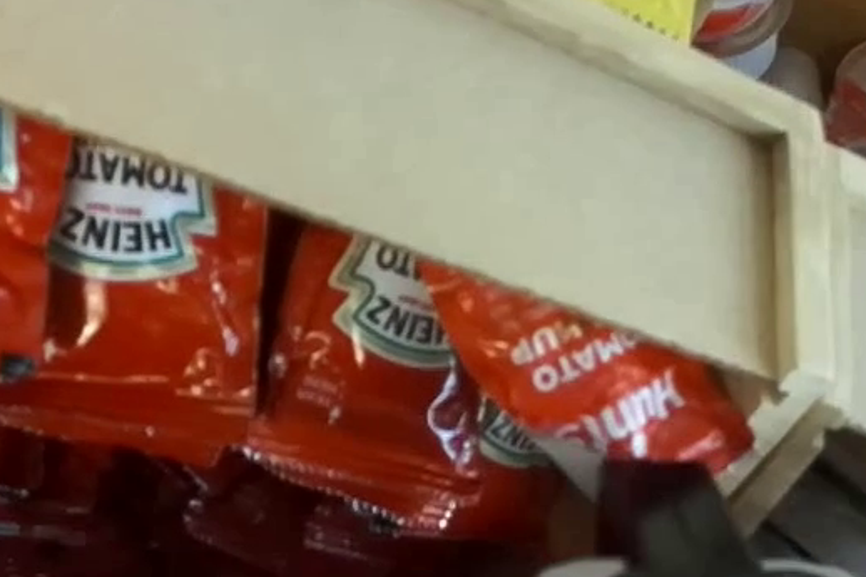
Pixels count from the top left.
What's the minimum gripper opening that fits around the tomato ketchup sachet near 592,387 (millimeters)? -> 17
